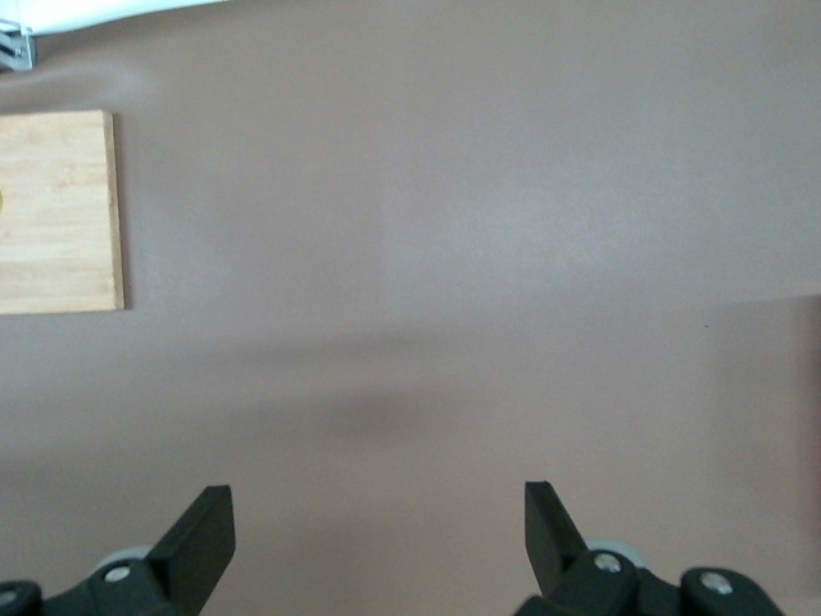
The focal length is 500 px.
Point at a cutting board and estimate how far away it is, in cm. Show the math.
Pixel: (58, 212)
Opposite edges: (55, 112), (62, 312)
Size in pixels = √((62 − 55)² + (312 − 112)²) = 200 px
Real size ≈ 23.9 cm
Depth = focal length × real size / size in pixels = 500 × 23.9 / 200 = 59.8 cm
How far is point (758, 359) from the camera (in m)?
0.543
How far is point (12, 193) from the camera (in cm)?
59.8
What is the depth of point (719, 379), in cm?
54.8
